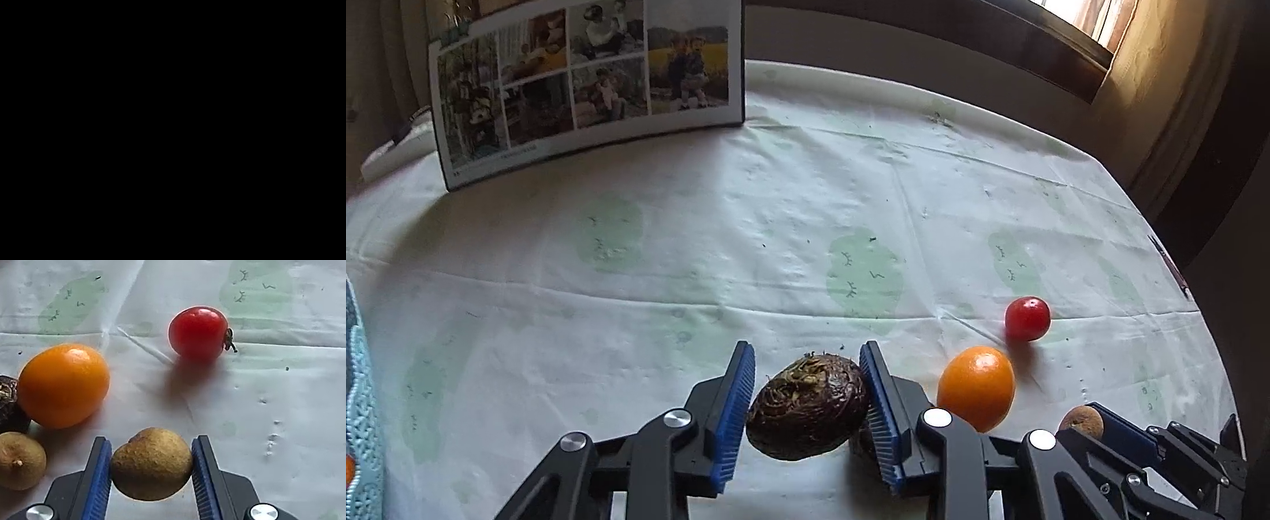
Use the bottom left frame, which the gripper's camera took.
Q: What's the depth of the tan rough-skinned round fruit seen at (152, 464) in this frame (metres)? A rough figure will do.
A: 0.11
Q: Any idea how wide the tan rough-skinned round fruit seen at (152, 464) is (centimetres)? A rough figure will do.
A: 3
